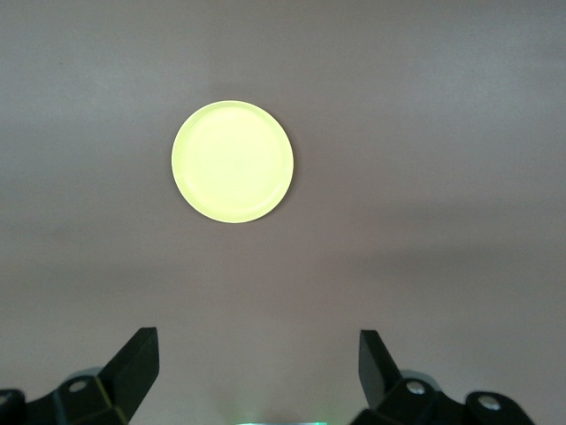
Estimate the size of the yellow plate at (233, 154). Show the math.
True span ≈ 18.5 cm
Edges: (232, 101), (232, 222)
Span in the image = 222 − 101 = 121 px
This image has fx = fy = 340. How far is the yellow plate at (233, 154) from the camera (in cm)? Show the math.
Distance from the camera = focal length × true span ÷ span in the image = 340 × 18.5 ÷ 121 = 52.0 cm
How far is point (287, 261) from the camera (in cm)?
57.5
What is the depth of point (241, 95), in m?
0.513
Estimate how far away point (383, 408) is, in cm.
9.5
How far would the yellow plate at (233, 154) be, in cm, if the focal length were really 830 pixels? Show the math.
Distance from the camera = focal length × true span ÷ span in the image = 830 × 18.5 ÷ 121 = 126.9 cm
